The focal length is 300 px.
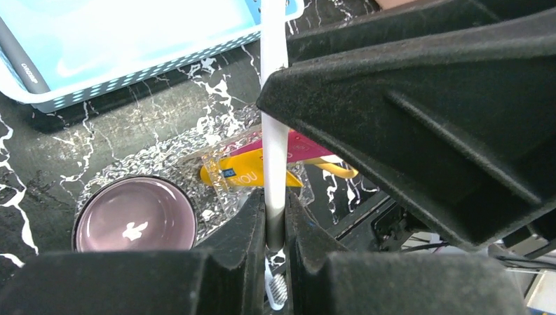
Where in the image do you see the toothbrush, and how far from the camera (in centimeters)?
(274, 158), 10.7 centimeters

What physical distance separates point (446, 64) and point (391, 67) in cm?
1.2

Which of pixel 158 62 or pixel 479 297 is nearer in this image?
pixel 479 297

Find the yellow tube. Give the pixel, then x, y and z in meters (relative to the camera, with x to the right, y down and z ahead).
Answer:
[251,173], at (-0.022, 0.014, 0.257)

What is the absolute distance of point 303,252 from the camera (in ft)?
0.240

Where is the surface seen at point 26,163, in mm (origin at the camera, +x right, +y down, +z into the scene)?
(-224, 6, 268)

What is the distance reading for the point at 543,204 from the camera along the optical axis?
76 mm

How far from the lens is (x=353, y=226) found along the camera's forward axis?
0.484 meters

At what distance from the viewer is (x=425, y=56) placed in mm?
70

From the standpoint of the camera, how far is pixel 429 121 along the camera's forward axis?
3.09 inches

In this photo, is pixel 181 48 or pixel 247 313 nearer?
pixel 247 313

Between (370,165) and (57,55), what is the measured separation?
321mm

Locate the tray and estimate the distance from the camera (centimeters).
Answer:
[163,154], 33.3 centimeters

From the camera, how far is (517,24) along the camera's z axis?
2.71 inches

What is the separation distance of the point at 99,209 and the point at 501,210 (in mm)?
315

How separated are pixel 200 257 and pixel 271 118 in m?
0.068

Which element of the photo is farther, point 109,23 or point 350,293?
point 109,23

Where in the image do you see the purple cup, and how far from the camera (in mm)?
(135,222), 309 mm

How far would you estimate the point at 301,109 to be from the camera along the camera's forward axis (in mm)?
86

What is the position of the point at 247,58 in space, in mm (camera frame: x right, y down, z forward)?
(-41, -130, 401)

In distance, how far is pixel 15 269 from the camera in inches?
10.17
